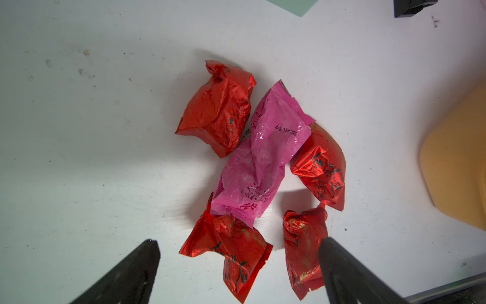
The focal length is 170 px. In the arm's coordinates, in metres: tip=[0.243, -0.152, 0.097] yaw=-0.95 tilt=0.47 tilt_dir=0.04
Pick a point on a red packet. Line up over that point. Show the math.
Red packet: at (216, 113)
Where the gripper would land: (223, 204)
Gap right in the image ≈ -0.006 m
Gap up in the image ≈ 0.074 m
Image right, in the arm's axes = (cos(yaw), sin(yaw)) = (cos(-0.95), sin(-0.95)) = (0.582, -0.813)
Image up, in the arm's axes = (-sin(yaw), cos(yaw)) = (0.813, 0.582)
Move = gap right · image right + gap up · image up = -0.006 · (0.582, -0.813) + 0.074 · (0.813, 0.582) = (0.057, 0.048) m
New position = tip + move = (0.243, -0.152) + (0.057, 0.048) = (0.300, -0.104) m
Distance to move = √(0.057² + 0.048²) = 0.075 m
Lined up before the move (within 0.02 m)? 0.075 ≥ 0.02, so no
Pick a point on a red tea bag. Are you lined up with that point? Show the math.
Red tea bag: at (221, 234)
Where the gripper would land: (223, 204)
Gap right in the image ≈ -0.003 m
Gap up in the image ≈ -0.023 m
Image right, in the arm's axes = (cos(yaw), sin(yaw)) = (cos(-0.95), sin(-0.95)) = (0.582, -0.813)
Image up, in the arm's axes = (-sin(yaw), cos(yaw)) = (0.813, 0.582)
Move = gap right · image right + gap up · image up = -0.003 · (0.582, -0.813) + (-0.023) · (0.813, 0.582) = (-0.020, -0.011) m
New position = tip + move = (0.243, -0.152) + (-0.020, -0.011) = (0.223, -0.163) m
Distance to move = √((-0.020)² + (-0.011)²) = 0.023 m
Lined up (within 0.02 m)? 0.023 ≥ 0.02, so no
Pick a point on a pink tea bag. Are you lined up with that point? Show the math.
Pink tea bag: at (254, 171)
Where the gripper would land: (223, 204)
Gap right in the image ≈ 0.026 m
Gap up in the image ≈ 0.028 m
Image right, in the arm's axes = (cos(yaw), sin(yaw)) = (cos(-0.95), sin(-0.95)) = (0.582, -0.813)
Image up, in the arm's axes = (-sin(yaw), cos(yaw)) = (0.813, 0.582)
Move = gap right · image right + gap up · image up = 0.026 · (0.582, -0.813) + 0.028 · (0.813, 0.582) = (0.038, -0.005) m
New position = tip + move = (0.243, -0.152) + (0.038, -0.005) = (0.281, -0.157) m
Distance to move = √(0.038² + (-0.005)²) = 0.038 m
Lined up (within 0.02 m)? 0.038 ≥ 0.02, so no
